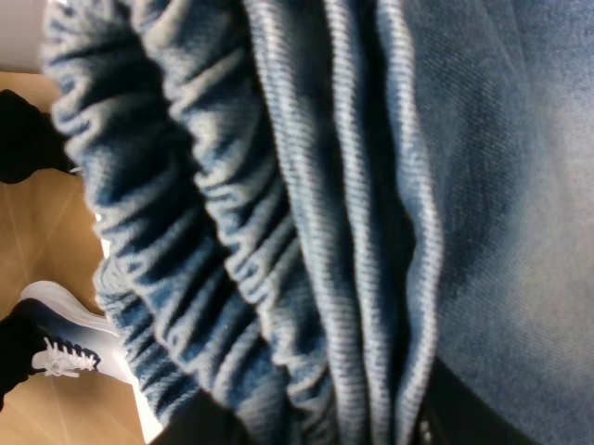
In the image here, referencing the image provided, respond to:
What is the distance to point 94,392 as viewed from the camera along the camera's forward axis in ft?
3.93

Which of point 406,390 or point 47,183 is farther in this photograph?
point 47,183

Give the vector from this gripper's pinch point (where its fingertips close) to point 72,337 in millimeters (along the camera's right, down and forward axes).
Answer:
(-457, 194, 1005)

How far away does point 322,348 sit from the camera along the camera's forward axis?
0.09m

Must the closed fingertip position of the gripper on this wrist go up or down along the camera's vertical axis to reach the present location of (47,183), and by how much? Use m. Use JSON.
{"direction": "up", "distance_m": 0.117}

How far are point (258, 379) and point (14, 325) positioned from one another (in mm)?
1150

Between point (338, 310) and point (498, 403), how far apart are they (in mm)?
108

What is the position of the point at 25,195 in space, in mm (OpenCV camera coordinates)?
(-569, -63, 1174)

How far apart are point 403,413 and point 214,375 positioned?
0.105 ft

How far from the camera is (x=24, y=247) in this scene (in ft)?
3.90

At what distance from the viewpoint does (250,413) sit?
8.5 centimetres

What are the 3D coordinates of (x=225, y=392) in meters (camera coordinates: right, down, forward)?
(-0.012, 0.027, 0.092)

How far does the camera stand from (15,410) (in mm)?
1254

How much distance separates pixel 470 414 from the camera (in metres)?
0.09

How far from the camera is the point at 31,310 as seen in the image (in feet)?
3.69

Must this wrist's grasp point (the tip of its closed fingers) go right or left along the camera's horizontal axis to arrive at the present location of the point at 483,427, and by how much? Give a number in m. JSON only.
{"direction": "right", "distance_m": 0.023}

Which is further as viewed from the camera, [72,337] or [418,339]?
[72,337]

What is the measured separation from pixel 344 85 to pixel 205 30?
0.88 inches

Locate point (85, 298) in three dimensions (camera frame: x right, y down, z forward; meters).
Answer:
(-0.444, 0.152, 1.169)

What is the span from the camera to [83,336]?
112.4cm

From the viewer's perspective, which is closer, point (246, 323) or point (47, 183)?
point (246, 323)

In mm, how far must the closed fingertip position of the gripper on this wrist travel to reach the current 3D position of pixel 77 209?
1124

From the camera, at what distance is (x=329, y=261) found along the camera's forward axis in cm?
8.3

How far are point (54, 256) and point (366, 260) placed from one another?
1213 millimetres
